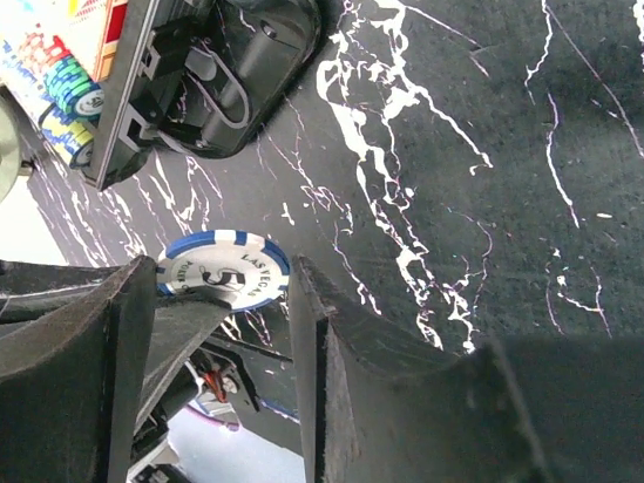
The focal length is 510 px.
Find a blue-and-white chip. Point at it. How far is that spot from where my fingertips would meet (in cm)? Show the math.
Where the fingertips would meet: at (220, 267), depth ≈ 14.9 cm
Blue-and-white chip: at (226, 260), depth ≈ 14.8 cm
Forward = object depth − fingertip depth = 14.8 − 14.9 = -0.1 cm
Right of the fingertips ≈ 0.2 cm
Down from the fingertips ≈ -0.2 cm
Distance = √(forward² + right² + down²) = √((-0.1)² + 0.2² + (-0.2)²) = 0.3 cm
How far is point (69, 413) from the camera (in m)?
0.096
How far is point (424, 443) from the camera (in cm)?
6.0
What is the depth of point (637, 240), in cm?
18.1
